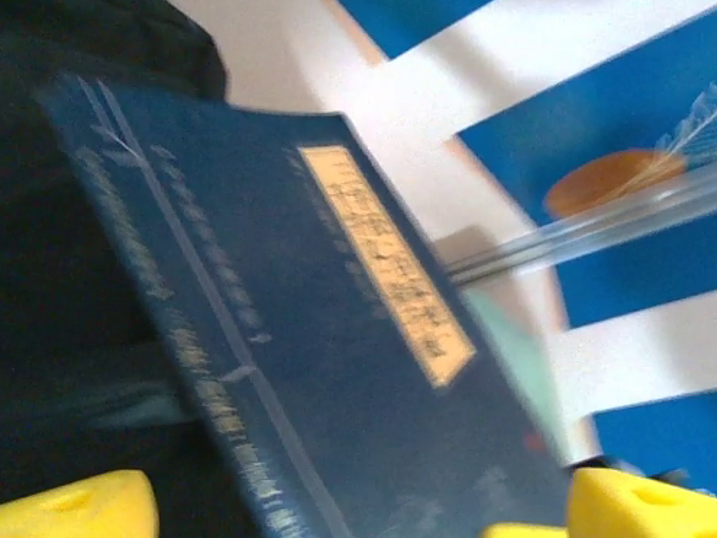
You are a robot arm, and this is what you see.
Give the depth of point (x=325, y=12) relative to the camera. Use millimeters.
464mm.
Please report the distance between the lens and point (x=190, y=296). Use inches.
4.9in.
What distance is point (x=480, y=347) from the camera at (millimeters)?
219mm.
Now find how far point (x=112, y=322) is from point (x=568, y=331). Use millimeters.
643mm.
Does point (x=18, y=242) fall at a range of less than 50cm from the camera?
Yes.
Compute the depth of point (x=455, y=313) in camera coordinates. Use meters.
0.218m.
